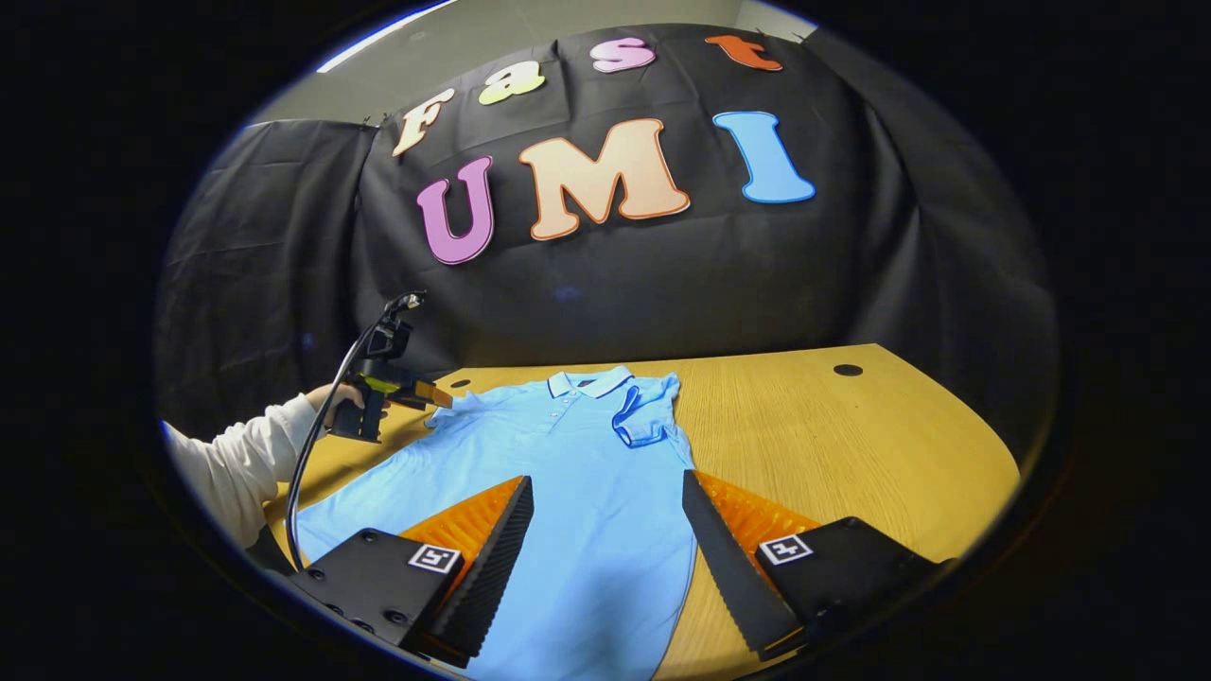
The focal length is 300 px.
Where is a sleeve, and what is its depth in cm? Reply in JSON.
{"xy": [640, 424], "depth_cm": 36.2}
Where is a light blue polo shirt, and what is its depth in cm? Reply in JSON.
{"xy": [590, 438], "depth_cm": 36.9}
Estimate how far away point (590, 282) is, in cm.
64.8
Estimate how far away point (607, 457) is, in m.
0.324
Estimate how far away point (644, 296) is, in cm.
62.7
